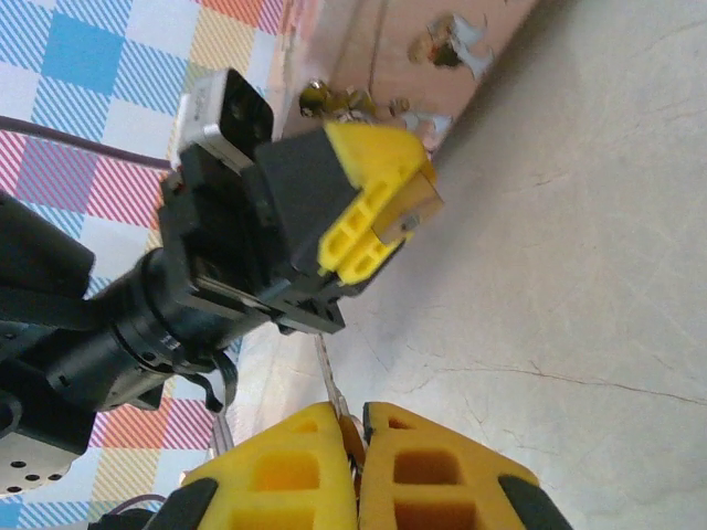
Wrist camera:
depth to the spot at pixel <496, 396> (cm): 18.5
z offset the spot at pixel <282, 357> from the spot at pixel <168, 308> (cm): 28.0
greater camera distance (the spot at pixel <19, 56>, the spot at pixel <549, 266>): spot at pixel <19, 56>
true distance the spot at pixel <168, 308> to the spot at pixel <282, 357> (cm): 29.1
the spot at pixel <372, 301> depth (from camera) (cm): 30.4
